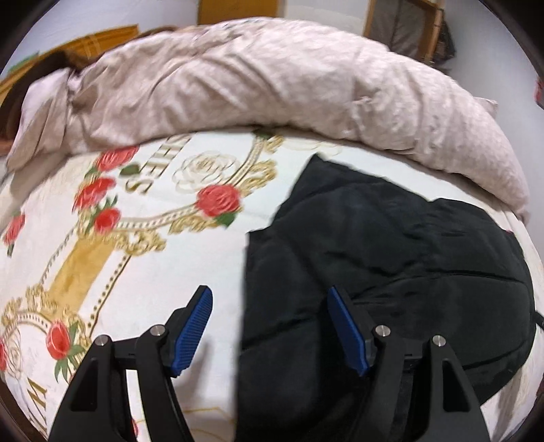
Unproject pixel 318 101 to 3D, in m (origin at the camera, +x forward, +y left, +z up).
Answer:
(0.336, -0.094, 0.252)

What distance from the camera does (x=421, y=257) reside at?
133 millimetres

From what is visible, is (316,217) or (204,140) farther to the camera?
(204,140)

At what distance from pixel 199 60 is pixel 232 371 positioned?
53.9cm

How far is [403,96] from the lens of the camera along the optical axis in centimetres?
32.0

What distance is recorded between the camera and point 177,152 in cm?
33.6

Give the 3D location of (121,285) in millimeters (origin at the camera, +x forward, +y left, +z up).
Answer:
(184, 163, -57)

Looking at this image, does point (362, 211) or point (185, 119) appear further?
point (185, 119)

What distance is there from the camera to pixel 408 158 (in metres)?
0.416

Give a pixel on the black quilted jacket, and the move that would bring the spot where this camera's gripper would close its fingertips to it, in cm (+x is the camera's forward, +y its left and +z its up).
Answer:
(391, 272), offset (-0.2, -8.7, 0.7)

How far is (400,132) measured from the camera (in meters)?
0.354

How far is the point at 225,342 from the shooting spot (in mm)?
169

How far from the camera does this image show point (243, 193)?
0.940 feet

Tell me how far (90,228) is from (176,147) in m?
0.216

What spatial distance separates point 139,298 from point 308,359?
17.6cm

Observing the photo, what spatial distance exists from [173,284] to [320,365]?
164 millimetres

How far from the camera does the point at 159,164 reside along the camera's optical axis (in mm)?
316

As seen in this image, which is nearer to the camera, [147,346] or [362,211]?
[147,346]
